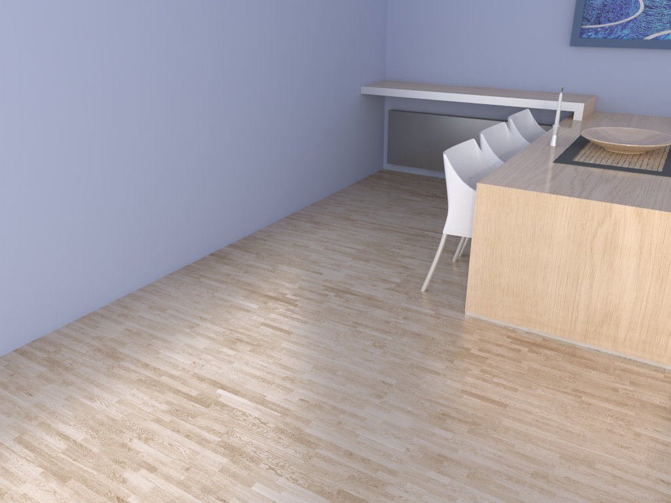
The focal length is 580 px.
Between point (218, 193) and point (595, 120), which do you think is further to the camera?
point (595, 120)

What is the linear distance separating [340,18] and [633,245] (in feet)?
9.80

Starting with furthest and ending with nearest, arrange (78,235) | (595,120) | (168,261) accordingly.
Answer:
1. (595,120)
2. (168,261)
3. (78,235)

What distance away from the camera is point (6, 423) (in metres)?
2.29

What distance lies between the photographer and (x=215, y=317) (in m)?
3.04

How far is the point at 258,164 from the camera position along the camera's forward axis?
13.3ft

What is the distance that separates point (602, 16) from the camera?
4.23 metres

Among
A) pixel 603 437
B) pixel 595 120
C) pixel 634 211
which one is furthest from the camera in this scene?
pixel 595 120

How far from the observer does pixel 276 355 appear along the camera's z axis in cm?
271

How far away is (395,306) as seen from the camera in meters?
3.14

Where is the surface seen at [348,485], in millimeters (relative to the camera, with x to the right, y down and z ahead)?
(46, 800, 1983)

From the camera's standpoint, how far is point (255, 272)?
355 centimetres

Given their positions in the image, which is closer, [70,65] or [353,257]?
[70,65]

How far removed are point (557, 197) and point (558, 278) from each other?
0.39m

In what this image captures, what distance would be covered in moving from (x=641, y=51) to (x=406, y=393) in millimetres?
3339

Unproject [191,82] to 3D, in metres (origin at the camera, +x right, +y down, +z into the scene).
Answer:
(-0.83, -0.98, 3.37)

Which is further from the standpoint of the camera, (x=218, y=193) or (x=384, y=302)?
(x=218, y=193)

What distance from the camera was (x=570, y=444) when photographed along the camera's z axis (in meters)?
2.16

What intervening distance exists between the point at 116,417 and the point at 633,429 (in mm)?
2023

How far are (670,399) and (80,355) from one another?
2.60 m

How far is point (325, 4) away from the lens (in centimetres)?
433

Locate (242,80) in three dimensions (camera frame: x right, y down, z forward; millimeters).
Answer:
(-599, -1096, 3730)

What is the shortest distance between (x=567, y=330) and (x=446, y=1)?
322 centimetres
